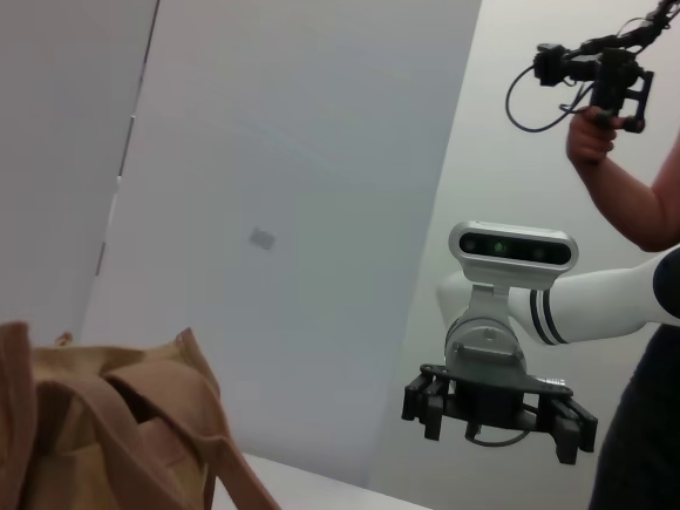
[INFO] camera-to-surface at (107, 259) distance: 881 mm
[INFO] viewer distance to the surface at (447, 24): 873 mm
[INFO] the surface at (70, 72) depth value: 745 mm
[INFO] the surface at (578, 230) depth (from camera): 1751 mm
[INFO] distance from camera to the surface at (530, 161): 1738 mm
